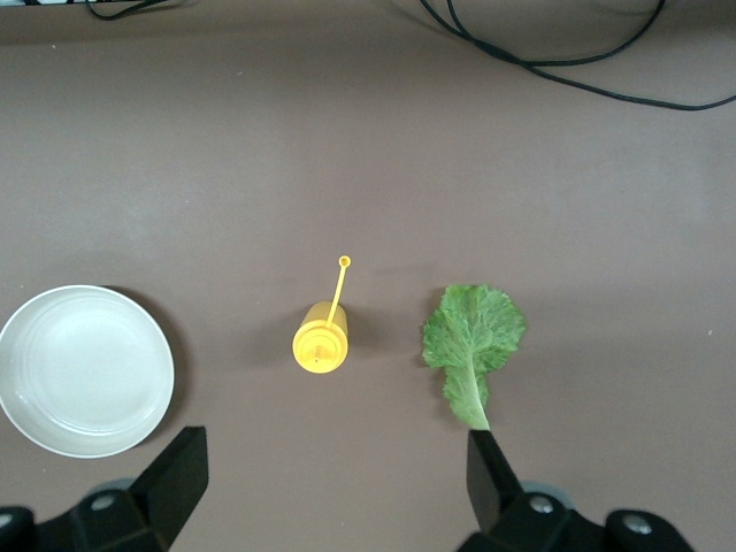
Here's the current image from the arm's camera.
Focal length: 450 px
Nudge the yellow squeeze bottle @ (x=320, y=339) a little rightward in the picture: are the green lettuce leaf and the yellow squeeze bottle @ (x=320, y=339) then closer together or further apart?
closer together
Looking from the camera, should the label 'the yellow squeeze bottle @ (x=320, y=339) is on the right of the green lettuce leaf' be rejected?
yes
